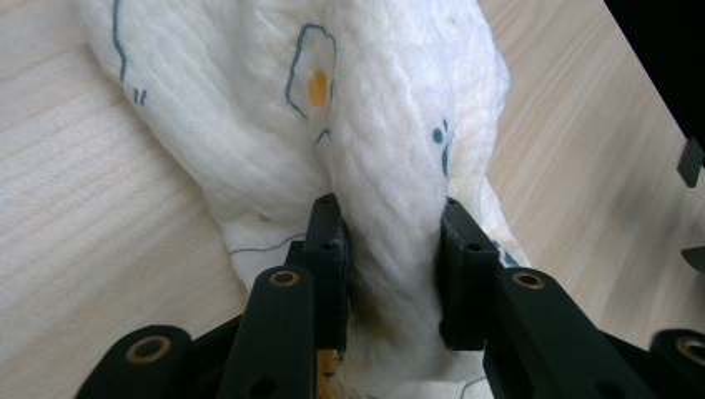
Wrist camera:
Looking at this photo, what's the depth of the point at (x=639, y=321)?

About 22.3cm

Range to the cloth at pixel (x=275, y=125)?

About 9.2cm

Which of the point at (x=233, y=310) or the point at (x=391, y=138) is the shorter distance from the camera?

The point at (x=391, y=138)

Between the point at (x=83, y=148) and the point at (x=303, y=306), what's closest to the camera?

The point at (x=303, y=306)

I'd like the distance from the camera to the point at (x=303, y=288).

About 6.7cm

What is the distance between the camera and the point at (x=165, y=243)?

About 11.3cm

